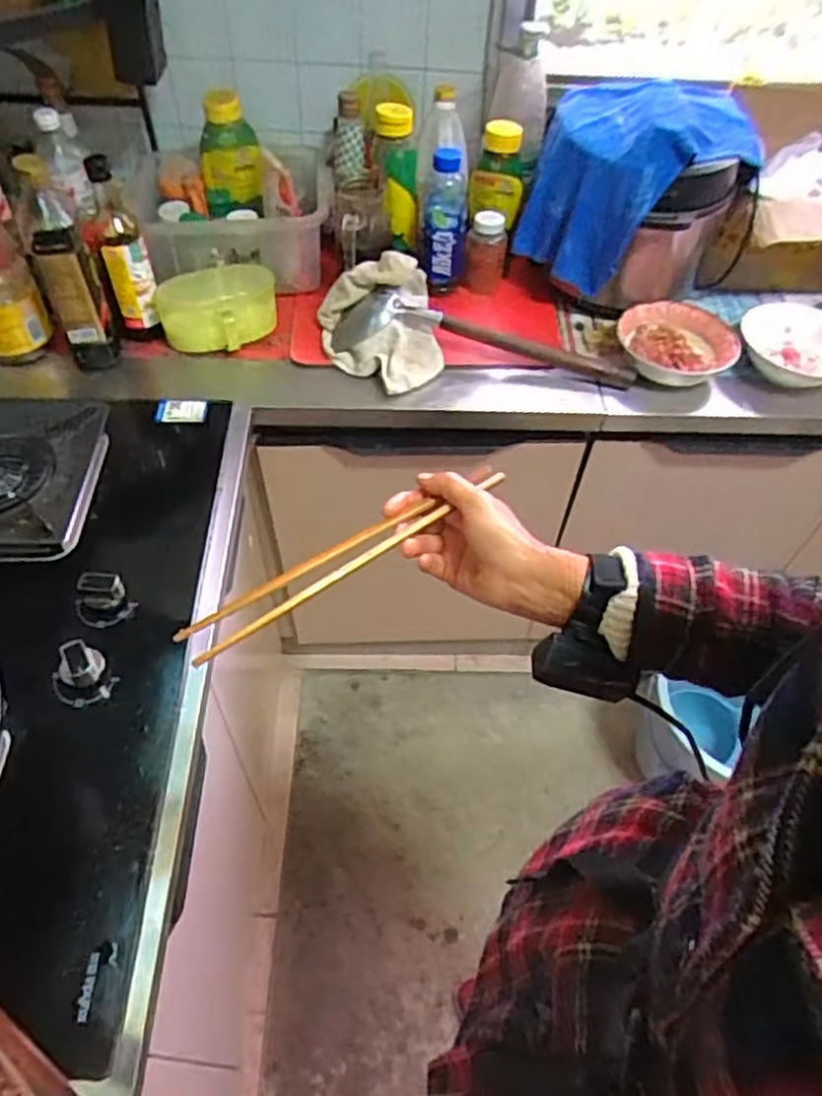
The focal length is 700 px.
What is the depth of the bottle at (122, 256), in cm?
97.7
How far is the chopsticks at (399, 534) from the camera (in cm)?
49.8
